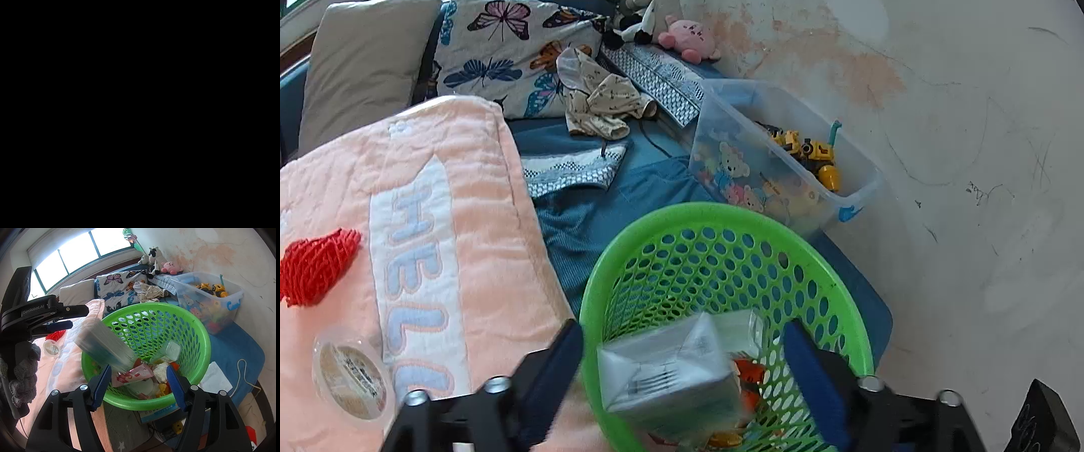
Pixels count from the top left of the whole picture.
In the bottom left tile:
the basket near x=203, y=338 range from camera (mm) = 180
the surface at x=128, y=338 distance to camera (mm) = 353
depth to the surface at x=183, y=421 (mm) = 247
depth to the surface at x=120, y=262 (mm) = 1535
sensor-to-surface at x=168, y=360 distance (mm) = 300
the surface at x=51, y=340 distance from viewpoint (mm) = 273
